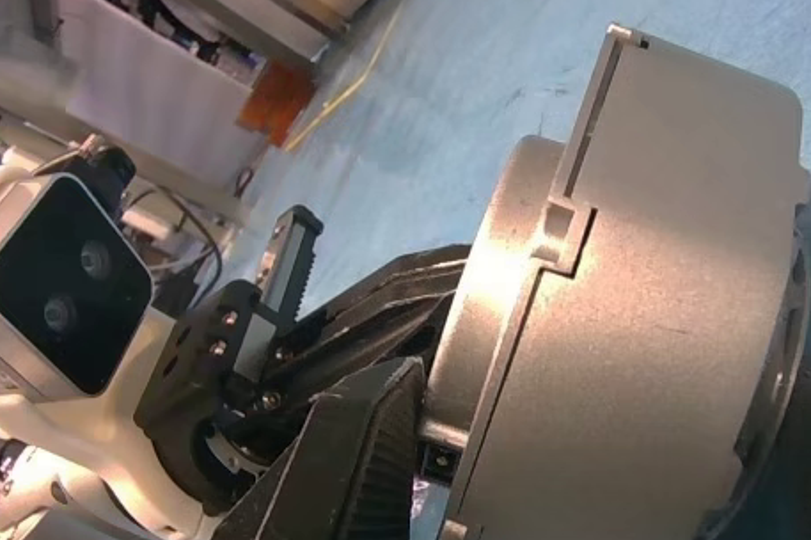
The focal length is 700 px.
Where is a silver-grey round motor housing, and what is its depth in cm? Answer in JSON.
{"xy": [616, 363], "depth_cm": 8.4}
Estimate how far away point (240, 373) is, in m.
0.17
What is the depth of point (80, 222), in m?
0.16
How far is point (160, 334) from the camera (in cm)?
18.8
